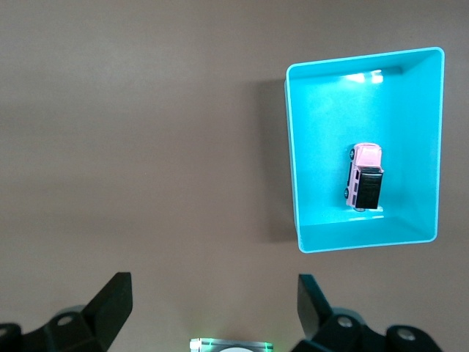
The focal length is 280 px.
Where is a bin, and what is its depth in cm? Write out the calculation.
Pixel: (366, 238)
Edges: (363, 56), (377, 245)
Size in pixels = √((377 - 363)² + (245 - 56)²) = 190 px
True size ≈ 31.9 cm
Distance from the camera = focal length · true size / size in pixels = 280 · 31.9 / 190 = 47.0 cm
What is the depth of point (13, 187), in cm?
60.2
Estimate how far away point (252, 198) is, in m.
0.591
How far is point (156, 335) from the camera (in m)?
0.671
